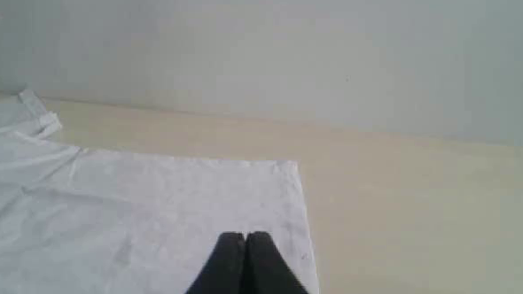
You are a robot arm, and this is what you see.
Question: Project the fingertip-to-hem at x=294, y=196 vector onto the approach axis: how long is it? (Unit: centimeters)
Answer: About 32.4 cm

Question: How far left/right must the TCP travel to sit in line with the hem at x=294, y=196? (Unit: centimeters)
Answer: Right by 6.0 cm

